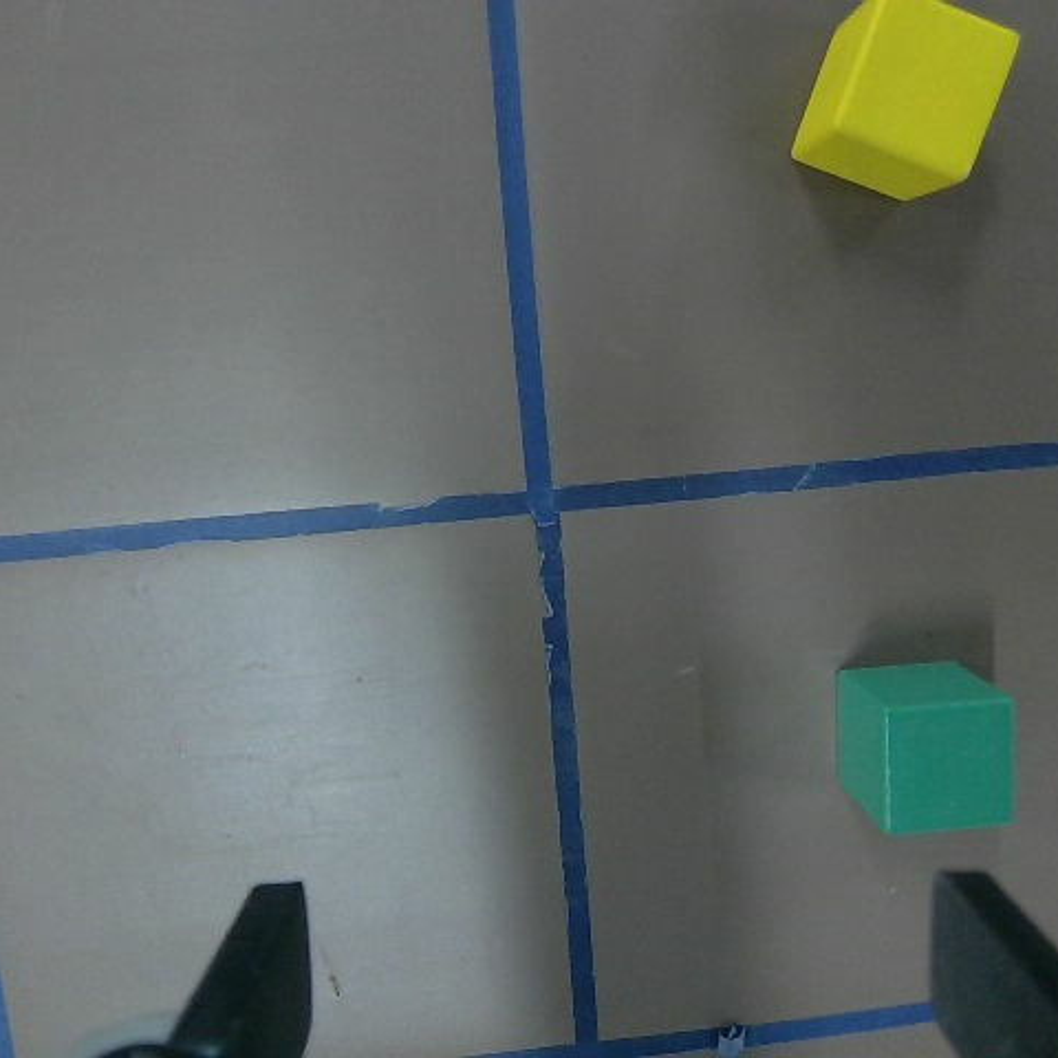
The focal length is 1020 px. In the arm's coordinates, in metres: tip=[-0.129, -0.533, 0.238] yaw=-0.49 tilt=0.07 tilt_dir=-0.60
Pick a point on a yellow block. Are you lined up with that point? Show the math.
Yellow block: at (909, 95)
Where the gripper would land: (525, 606)
Gap right in the picture ≈ 0.126 m
Gap up in the picture ≈ 0.175 m
Picture right, in the arm's axes = (cos(yaw), sin(yaw)) = (cos(-0.49), sin(-0.49)) = (0.882, -0.471)
Picture up, in the arm's axes = (-sin(yaw), cos(yaw)) = (0.471, 0.882)
Move = gap right × picture right + gap up × picture up = 0.126 × (0.882, -0.471) + 0.175 × (0.471, 0.882) = (0.194, 0.095) m
New position = tip + move = (-0.129, -0.533) + (0.194, 0.095) = (0.065, -0.438) m
Length of the move = √(0.194² + 0.095²) = 0.216 m
Lined up (within 0.02 m)? 0.216 ≥ 0.02, so no
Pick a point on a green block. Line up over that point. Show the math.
Green block: at (922, 748)
Where the gripper would land: (525, 606)
Gap right in the picture ≈ 0.139 m
Gap up in the picture ≈ -0.047 m
Picture right, in the arm's axes = (cos(yaw), sin(yaw)) = (cos(-0.49), sin(-0.49)) = (0.882, -0.471)
Picture up, in the arm's axes = (-sin(yaw), cos(yaw)) = (0.471, 0.882)
Move = gap right × picture right + gap up × picture up = 0.139 × (0.882, -0.471) + (-0.047) × (0.471, 0.882) = (0.100, -0.107) m
New position = tip + move = (-0.129, -0.533) + (0.100, -0.107) = (-0.029, -0.640) m
Length of the move = √(0.100² + (-0.107)²) = 0.146 m
Lined up before moving (within 0.02 m)? 0.146 ≥ 0.02, so no
